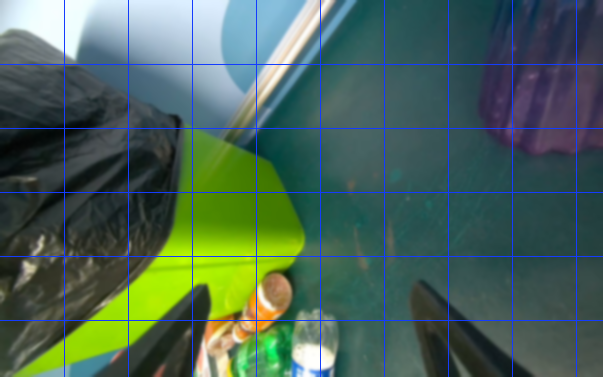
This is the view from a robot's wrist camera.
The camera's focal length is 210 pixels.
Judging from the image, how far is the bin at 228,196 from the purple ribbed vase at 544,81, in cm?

31.9 centimetres

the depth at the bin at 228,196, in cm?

30.5 centimetres

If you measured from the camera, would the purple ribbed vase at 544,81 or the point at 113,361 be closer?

the point at 113,361

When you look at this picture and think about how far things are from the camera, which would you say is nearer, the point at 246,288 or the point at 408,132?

the point at 408,132

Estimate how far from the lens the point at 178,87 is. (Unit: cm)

42.5 centimetres

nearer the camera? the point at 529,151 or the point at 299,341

the point at 529,151

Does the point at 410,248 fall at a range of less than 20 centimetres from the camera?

no

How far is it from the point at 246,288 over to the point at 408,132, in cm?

34.3 centimetres

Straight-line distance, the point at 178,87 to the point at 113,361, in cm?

46.5 centimetres

